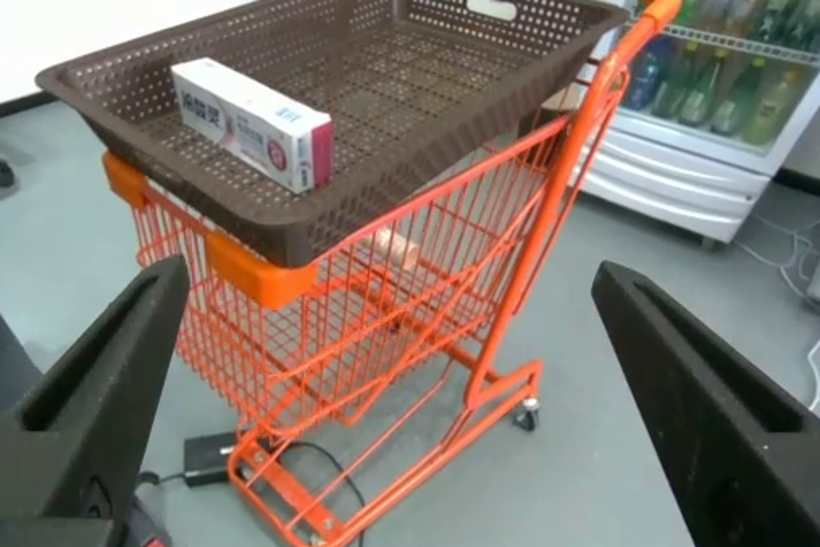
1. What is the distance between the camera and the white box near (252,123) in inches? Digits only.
17.0
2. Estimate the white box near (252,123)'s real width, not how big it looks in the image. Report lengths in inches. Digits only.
2.7
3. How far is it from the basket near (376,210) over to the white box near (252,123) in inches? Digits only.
5.1
